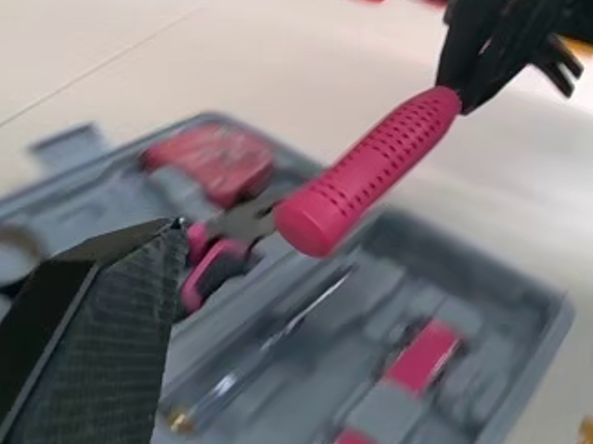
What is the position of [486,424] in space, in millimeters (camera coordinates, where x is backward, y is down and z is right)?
(-289, 83, 78)

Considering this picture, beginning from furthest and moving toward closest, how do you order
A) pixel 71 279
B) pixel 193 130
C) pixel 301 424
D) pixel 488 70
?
pixel 193 130 → pixel 488 70 → pixel 301 424 → pixel 71 279

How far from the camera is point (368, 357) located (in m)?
0.309

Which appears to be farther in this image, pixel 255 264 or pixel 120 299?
pixel 255 264

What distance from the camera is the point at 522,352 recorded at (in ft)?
1.089

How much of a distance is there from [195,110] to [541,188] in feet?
0.772

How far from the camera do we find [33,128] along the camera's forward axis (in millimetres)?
427

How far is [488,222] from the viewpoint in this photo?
1.386ft

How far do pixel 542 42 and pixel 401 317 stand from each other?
0.481 feet

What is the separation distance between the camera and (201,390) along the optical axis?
11.08 inches

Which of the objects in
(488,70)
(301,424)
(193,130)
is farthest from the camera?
(193,130)

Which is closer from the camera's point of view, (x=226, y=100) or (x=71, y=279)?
(x=71, y=279)

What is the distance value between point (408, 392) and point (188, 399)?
87 millimetres

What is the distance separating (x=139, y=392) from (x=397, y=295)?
0.267m

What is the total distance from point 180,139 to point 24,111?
10.4cm

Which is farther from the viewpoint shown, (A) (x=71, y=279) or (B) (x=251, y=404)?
(B) (x=251, y=404)

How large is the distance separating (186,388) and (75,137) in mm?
167

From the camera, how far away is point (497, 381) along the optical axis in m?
0.314

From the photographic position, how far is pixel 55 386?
67mm

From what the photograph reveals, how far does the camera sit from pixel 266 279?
33.2 cm

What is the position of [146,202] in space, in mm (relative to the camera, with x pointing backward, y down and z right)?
(-372, -10, -75)

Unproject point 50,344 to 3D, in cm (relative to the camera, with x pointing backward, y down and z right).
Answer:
(-6.8, 1.1, -2.2)

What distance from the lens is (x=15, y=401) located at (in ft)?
0.206
